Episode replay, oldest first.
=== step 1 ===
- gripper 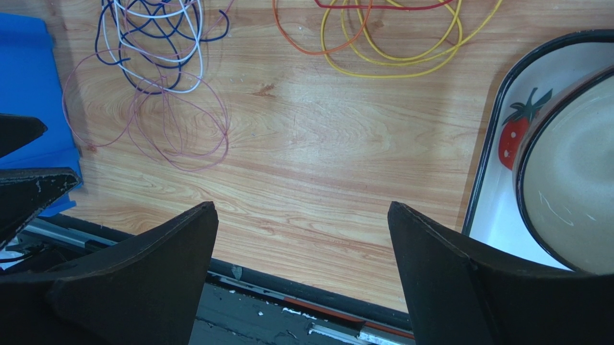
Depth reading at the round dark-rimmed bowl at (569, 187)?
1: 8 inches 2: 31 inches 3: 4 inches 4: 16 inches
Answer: 1
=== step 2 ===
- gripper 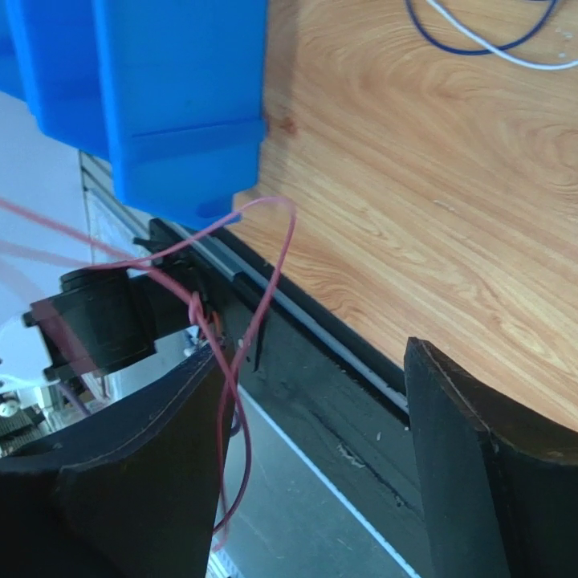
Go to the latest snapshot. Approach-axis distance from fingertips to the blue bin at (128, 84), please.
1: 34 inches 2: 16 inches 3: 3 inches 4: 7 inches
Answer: 4
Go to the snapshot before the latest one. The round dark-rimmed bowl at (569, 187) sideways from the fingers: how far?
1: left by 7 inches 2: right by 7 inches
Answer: 2
